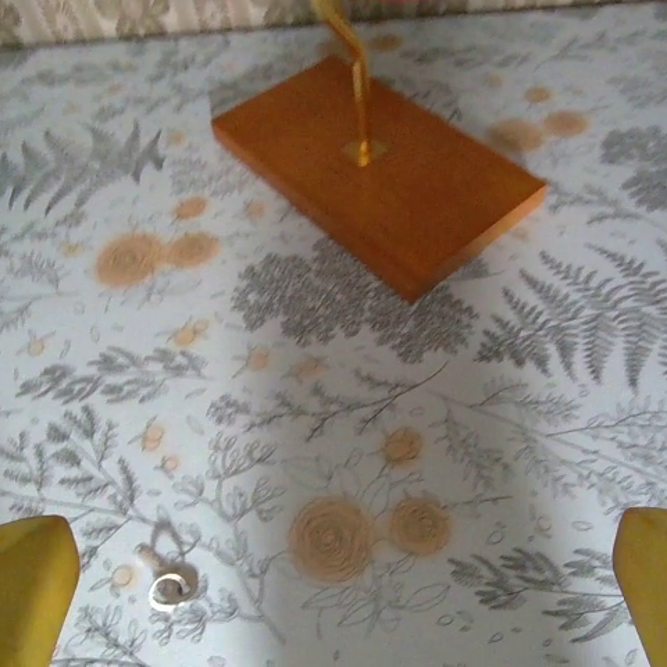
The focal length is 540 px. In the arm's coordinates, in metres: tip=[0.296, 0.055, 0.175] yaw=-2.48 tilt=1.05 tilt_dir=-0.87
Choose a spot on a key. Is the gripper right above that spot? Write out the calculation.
Key: pixel (167, 585)
Going straight down, the gripper lands at: (374, 638)
Offset right in the image: about -0.092 m
Offset up in the image: about 0.022 m
Image right, in the arm's axes = (cos(yaw), sin(yaw)) = (cos(-2.48), sin(-2.48)) = (-0.789, -0.614)
Image up, in the arm's axes = (-sin(yaw), cos(yaw)) = (0.614, -0.789)
Move = offset right * image right + offset up * image up = -0.092 * (-0.789, -0.614) + 0.022 * (0.614, -0.789) = (0.086, 0.039) m
Target = tip + move = (0.296, 0.055) + (0.086, 0.039) = (0.382, 0.094) m
Length of the move = sqrt(0.086^2 + 0.039^2) = 0.094 m
Lined up (within 0.02 m)? 0.094 >= 0.02, so no
